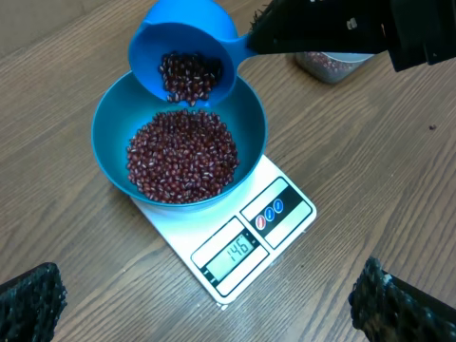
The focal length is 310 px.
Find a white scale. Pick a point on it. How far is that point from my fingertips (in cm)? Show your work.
Where the fingertips would meet: at (211, 281), depth ≈ 9.5 cm
White scale: at (228, 237), depth ≈ 33.3 cm
Forward = object depth - fingertip depth = 33.3 - 9.5 = 23.8 cm
Right of the fingertips ≈ 1.6 cm
Down from the fingertips ≈ 3.6 cm
Distance = √(forward² + right² + down²) = √(23.8² + 1.6² + 3.6²) = 24.1 cm
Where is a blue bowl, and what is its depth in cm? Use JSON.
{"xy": [129, 107], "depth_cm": 34.1}
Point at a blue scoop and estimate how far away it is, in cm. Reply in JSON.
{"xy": [186, 27], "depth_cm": 20.6}
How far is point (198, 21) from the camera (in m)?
0.21
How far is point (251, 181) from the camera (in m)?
0.36
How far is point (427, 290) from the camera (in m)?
0.33
